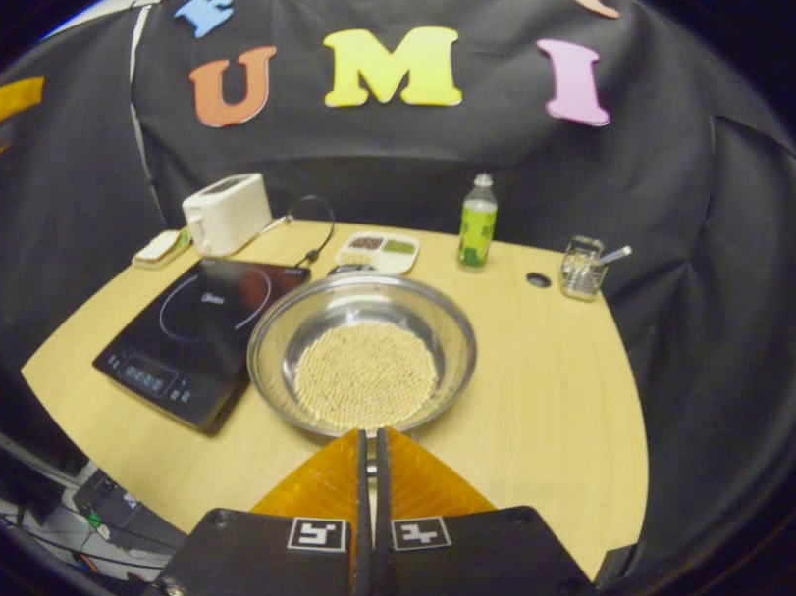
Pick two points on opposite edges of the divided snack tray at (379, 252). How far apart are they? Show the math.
Physical size ~ 16.3 cm
Opposite edges: (340, 248), (416, 257)
Size in the image = sqrt((416 - 340)**2 + (257 - 248)**2) = 77 px
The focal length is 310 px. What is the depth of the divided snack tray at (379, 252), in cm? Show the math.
Distance = focal length * physical size / size in the image = 310 * 16.3 / 77 = 65.6 cm
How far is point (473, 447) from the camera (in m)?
0.316
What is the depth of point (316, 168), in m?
0.796
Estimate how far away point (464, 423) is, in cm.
34.3
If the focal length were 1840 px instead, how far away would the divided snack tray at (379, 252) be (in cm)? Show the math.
Distance = focal length * physical size / size in the image = 1840 * 16.3 / 77 = 389.5 cm
